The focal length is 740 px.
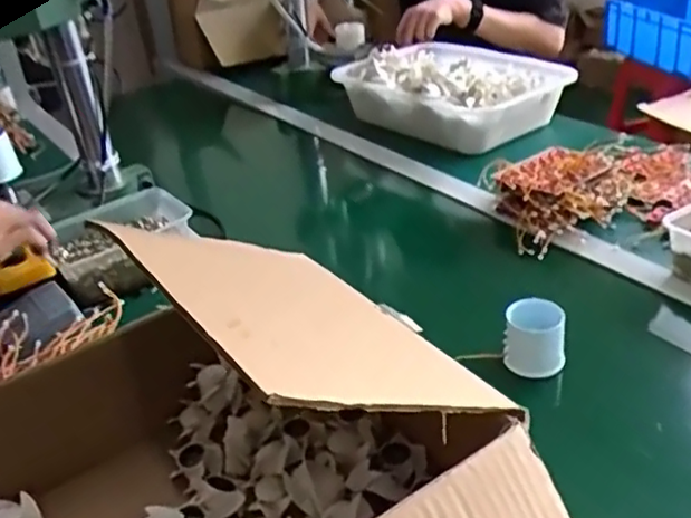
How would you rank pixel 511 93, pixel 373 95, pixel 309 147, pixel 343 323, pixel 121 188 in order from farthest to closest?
pixel 309 147 > pixel 373 95 > pixel 511 93 > pixel 121 188 > pixel 343 323

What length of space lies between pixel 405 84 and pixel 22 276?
65.9 centimetres

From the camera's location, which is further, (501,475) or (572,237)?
(572,237)

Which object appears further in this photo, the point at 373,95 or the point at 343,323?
the point at 373,95

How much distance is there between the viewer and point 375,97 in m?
1.258

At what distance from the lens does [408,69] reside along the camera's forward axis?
1266 mm

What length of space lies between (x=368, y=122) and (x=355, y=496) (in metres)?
0.933

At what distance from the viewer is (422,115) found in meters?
1.195

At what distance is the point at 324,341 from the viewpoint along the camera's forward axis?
818mm

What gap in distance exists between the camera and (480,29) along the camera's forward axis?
1.527 metres

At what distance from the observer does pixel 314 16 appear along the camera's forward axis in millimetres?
1521

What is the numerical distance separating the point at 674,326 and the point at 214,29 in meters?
1.226

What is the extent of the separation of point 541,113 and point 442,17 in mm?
385

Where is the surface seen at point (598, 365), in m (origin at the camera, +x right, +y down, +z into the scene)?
(0.305, 0.128, 0.878)

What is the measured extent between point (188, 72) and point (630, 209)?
1308 millimetres

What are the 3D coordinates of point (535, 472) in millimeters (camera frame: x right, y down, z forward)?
(114, 129, 440)

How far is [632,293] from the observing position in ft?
2.743

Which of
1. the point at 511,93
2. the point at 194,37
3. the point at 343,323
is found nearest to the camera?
the point at 343,323

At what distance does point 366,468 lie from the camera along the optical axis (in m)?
0.521

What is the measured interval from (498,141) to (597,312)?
0.398m

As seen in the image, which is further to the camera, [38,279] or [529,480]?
[38,279]

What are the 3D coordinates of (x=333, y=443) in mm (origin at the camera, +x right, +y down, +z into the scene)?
(-9, 140, 558)

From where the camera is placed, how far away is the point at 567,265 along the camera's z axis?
868 mm
